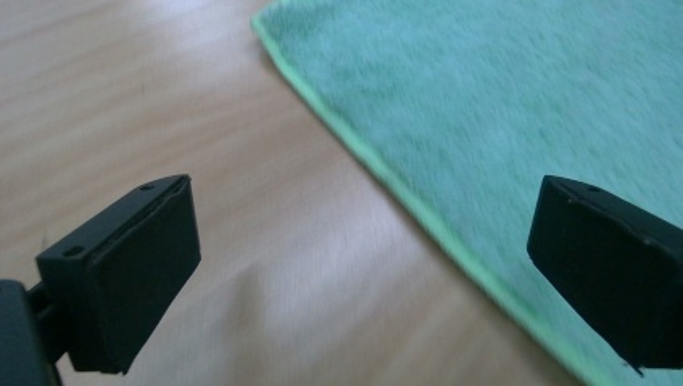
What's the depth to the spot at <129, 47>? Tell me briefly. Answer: Looks like 180 mm.
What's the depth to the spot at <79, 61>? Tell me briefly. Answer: Looks like 175 mm.
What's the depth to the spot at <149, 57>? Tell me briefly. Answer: Looks like 176 mm.
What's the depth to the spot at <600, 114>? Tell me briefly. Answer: Looks like 160 mm.
